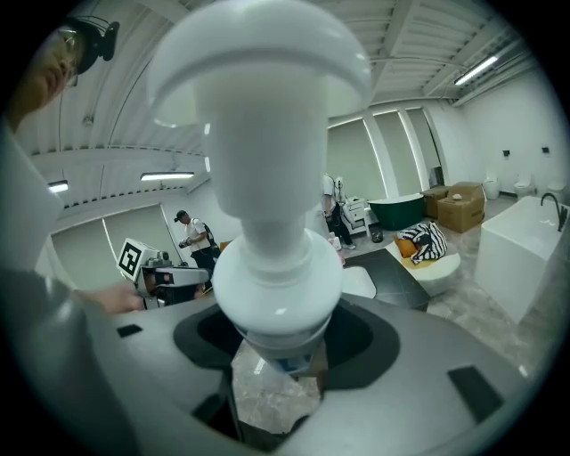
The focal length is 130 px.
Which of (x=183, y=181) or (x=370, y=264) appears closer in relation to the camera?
(x=370, y=264)

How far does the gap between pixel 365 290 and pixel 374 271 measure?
134 mm

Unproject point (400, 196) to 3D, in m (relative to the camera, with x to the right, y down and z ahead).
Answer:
(2.697, -0.709, 2.525)

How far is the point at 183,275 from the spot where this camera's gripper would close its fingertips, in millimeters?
209

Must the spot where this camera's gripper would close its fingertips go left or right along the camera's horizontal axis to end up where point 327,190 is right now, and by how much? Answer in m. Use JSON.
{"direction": "right", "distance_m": 0.654}

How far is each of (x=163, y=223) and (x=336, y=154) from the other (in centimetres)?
502.7

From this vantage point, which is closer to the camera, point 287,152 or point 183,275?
point 287,152

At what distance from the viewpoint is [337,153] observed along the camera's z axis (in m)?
2.734

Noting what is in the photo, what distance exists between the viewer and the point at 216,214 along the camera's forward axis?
384.0cm

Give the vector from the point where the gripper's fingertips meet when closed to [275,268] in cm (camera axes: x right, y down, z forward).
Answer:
(0.4, -3.8, -5.9)

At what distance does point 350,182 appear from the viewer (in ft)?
9.251

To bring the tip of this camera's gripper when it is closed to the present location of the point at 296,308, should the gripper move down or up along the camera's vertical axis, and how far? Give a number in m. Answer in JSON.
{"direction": "up", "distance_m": 0.023}

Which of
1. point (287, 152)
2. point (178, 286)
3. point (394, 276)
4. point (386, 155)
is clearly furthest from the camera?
point (386, 155)

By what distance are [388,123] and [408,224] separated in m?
2.342

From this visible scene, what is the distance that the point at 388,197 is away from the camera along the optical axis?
2.592m

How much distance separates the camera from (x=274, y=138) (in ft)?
0.082

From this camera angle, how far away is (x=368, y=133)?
7.878 ft

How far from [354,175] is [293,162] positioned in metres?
3.363

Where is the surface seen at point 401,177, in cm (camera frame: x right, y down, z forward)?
(267.9, -113.0, 241.4)

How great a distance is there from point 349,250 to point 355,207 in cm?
85.0

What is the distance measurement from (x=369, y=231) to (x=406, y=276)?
2.348m

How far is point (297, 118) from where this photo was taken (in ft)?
0.079

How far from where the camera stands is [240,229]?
3.751 metres

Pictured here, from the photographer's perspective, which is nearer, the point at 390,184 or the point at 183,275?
the point at 183,275

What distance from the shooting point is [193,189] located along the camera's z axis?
382.5 cm

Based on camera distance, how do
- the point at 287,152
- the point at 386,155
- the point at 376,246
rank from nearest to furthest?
the point at 287,152, the point at 376,246, the point at 386,155

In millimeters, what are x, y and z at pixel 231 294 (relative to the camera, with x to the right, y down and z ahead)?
(-21, 27, 48)
